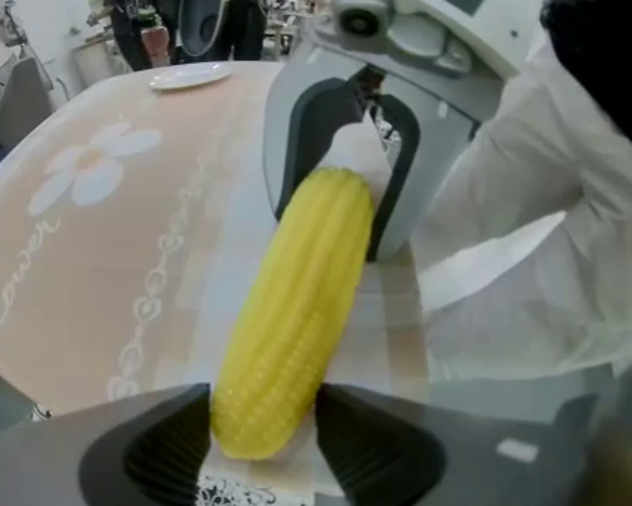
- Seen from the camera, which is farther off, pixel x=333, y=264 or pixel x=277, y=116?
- That would be pixel x=277, y=116.
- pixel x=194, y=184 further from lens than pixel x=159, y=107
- No.
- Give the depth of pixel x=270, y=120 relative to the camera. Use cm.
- It's 12.0 cm away.
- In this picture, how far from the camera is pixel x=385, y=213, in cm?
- Maybe 12.0 cm.
